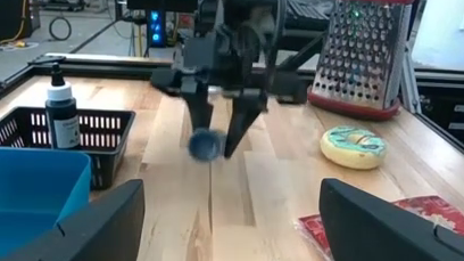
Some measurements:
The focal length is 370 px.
If this photo were rotated a quarter turn clockwise, which part would the bottle at (x=63, y=119) end up in, bottom or top? Top.
If the camera pans left, will the bottle at (x=63, y=119) drift toward the middle of the frame? Yes.
